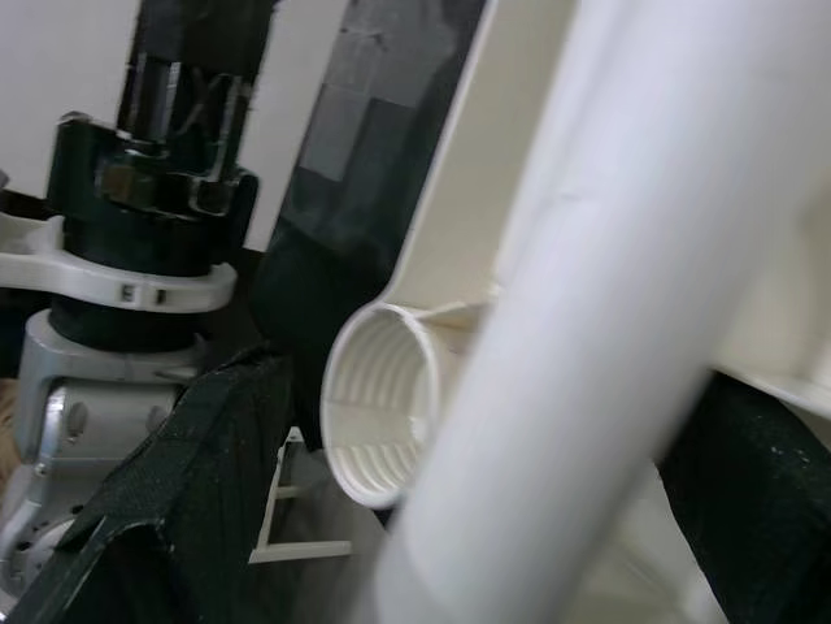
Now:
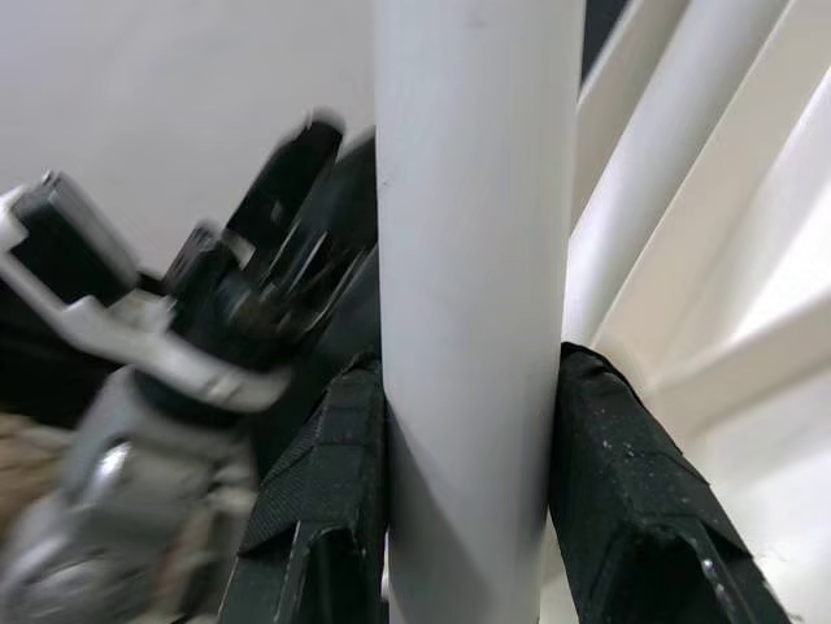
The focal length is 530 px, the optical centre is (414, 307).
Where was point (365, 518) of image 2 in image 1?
on the gripper
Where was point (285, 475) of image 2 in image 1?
on the gripper
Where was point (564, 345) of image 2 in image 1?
on the gripper
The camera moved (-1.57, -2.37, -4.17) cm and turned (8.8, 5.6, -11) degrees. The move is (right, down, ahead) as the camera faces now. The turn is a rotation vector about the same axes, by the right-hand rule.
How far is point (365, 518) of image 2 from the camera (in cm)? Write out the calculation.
In image 1: it moves with the camera, so can't triangulate
Depth by eye ≈ 6.2 cm
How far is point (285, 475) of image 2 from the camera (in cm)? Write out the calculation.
In image 1: it moves with the camera, so can't triangulate
Depth by eye ≈ 6.6 cm
